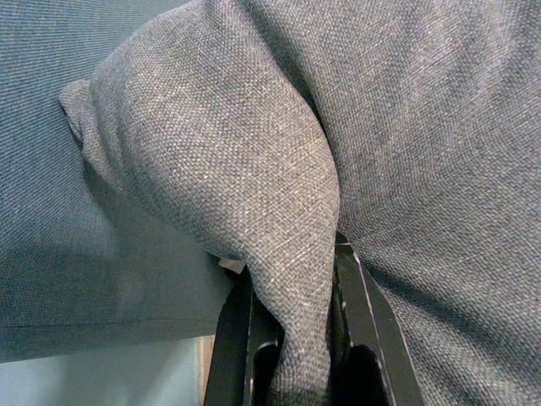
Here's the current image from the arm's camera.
Prompt: Checking: how far is the spot at 443,185 from my camera right now?
Response: 8.9 cm

Prompt: Does the spot at 161,84 lie farther from the camera than the spot at 220,326? Reply YES or NO.
Response: YES

Prompt: Depth of the spot at 521,227 from the viewer?
Response: 8.0 cm

Prompt: Quick one: depth of the spot at 528,300?
Response: 7.5 cm

